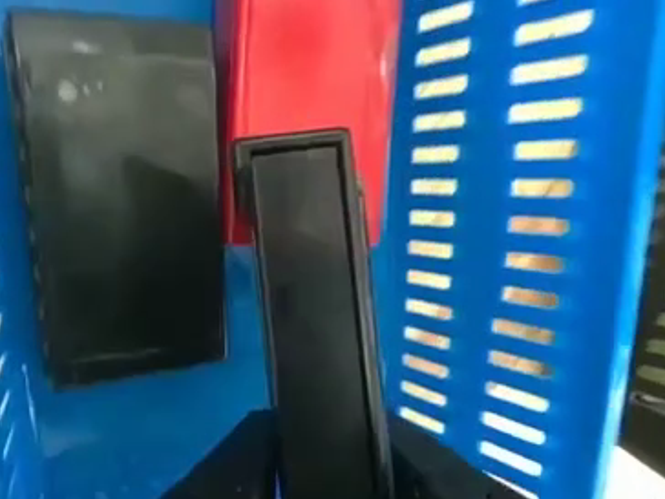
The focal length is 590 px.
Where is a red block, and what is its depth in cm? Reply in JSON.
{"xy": [306, 42], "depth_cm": 10.6}
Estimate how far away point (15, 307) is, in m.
0.105
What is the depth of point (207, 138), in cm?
10.5
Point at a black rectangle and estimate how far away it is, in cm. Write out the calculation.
Location: (110, 74)
Edges: (26, 199), (218, 188)
Span in the image = sqrt((218 - 26)^2 + (199 - 188)^2) = 192 px
True span: about 3.3 cm
Distance = focal length * true span / span in the image = 590 * 3.3 / 192 = 10.1 cm
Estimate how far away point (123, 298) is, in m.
0.106
